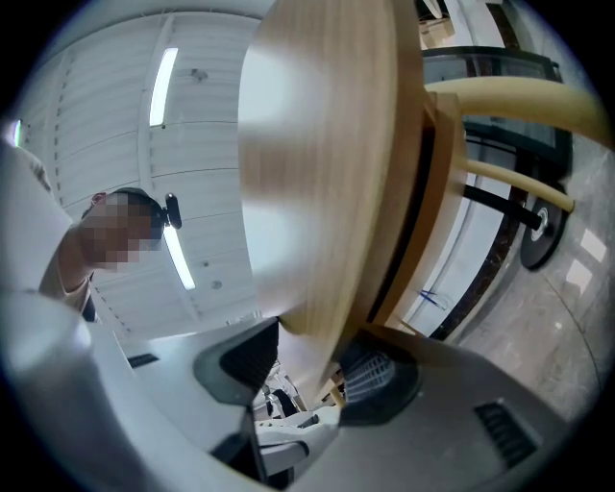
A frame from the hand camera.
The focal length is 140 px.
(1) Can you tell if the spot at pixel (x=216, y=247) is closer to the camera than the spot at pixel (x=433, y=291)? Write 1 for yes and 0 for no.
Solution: 0
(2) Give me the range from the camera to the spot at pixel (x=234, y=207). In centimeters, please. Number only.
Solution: 232
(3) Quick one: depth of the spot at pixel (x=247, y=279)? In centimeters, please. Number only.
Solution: 306
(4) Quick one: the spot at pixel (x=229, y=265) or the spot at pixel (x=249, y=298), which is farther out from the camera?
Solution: spot at pixel (x=249, y=298)
